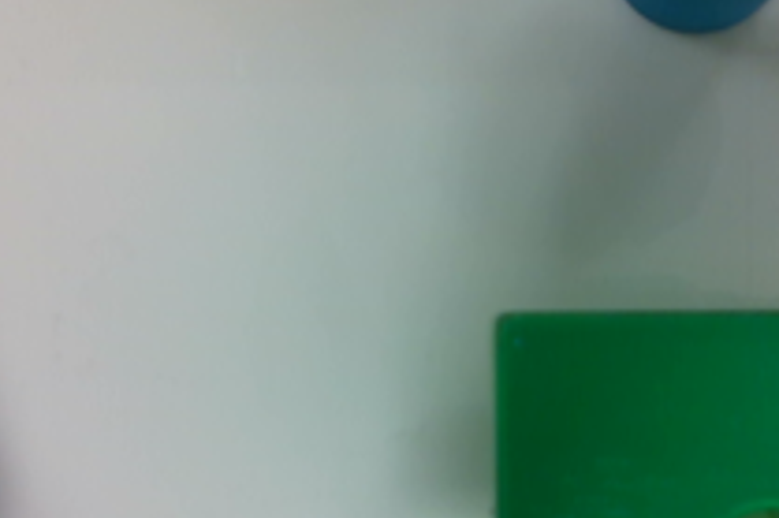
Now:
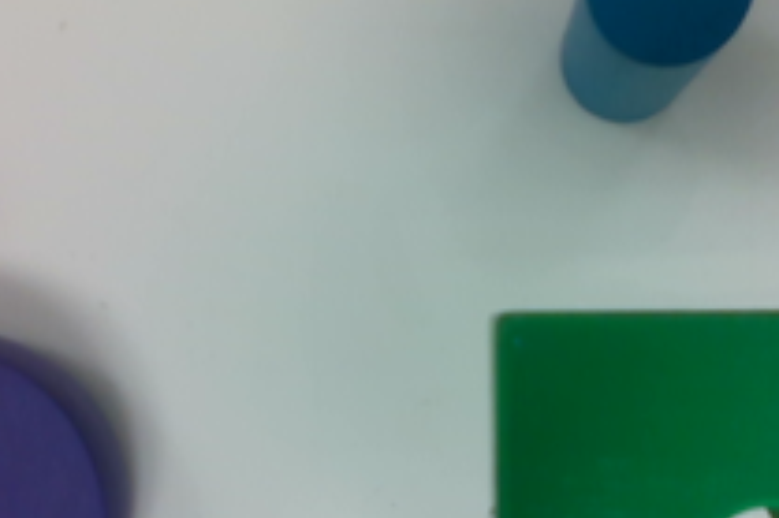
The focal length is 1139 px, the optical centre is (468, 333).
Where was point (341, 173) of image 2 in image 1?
[280, 104]
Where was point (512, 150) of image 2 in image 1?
[527, 76]
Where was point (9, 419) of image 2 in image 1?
out of view
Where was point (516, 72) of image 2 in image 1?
out of view
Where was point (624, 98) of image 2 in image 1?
out of view
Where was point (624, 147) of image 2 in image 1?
[687, 73]
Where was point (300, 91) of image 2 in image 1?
out of view
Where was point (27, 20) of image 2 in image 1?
out of view
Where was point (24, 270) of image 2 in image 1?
out of view
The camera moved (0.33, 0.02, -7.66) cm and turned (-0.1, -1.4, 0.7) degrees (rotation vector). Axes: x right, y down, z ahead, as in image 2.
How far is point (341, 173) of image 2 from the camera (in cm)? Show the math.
In image 1: (280, 104)
Lens distortion: small
Without the rotation = (280, 104) rotated by (0.1, 1.4, -0.7) degrees = (306, 105)
Parallax in y = 105 - 173 = -68 px
Pixels from centre = 105 - 333 = -228 px
Depth = (focal length × move down - pixels from centre × move ahead) / parallax = (1139 × 0.02 - (-228) × (-7.66)) / (-68) = (22.78 - 1746.48) / (-68) = -1723.7 / (-68) = 25.3 cm
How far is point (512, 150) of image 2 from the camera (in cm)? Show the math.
In image 1: (527, 76)
Lens distortion: small
Without the rotation = (527, 76) rotated by (0.1, 1.4, -0.7) degrees = (552, 73)
Parallax in y = 73 - 150 = -77 px
Pixels from centre = 73 - 333 = -260 px
Depth = (focal length × move down - pixels from centre × move ahead) / parallax = (1139 × 0.02 - (-260) × (-7.66)) / (-77) = (22.78 - 1991.6) / (-77) = -1968.82 / (-77) = 25.6 cm
